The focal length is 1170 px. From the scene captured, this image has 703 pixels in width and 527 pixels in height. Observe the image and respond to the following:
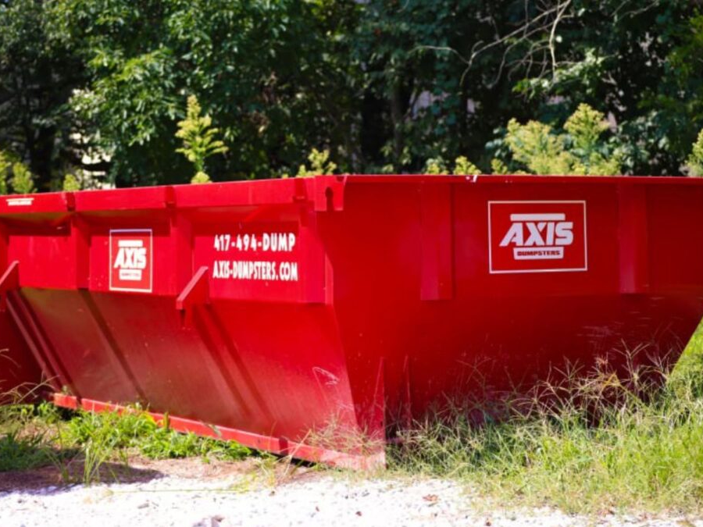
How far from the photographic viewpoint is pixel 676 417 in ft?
18.5

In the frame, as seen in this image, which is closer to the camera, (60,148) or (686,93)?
(686,93)

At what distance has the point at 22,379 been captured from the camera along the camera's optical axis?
26.9 feet

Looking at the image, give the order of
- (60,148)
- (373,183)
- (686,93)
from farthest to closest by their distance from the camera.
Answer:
1. (60,148)
2. (686,93)
3. (373,183)

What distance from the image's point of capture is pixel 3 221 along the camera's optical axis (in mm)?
8145

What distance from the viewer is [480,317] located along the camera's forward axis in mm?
5640

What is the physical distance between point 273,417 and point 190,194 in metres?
1.24

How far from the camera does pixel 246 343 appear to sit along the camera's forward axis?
6.02 metres

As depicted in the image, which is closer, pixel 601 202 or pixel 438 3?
pixel 601 202

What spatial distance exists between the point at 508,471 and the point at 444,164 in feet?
33.9

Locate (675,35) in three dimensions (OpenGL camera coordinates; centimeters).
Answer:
(351, 247, -1267)

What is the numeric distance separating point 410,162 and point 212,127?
281 centimetres

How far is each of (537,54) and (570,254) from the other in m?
9.20

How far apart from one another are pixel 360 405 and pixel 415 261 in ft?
2.38

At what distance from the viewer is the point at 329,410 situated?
5636mm

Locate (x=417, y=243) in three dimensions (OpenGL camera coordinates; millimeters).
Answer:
(309, 95, -5459)

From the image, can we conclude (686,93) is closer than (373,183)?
No

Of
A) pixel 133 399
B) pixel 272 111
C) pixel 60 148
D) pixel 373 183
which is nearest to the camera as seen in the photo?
pixel 373 183

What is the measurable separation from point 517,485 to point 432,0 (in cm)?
1046

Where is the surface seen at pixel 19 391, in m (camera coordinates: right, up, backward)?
(-2.34, -0.90, -8.20)

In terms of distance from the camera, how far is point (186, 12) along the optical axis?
14.9 m

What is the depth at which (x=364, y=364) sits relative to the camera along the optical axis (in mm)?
5426

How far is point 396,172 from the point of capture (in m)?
16.5
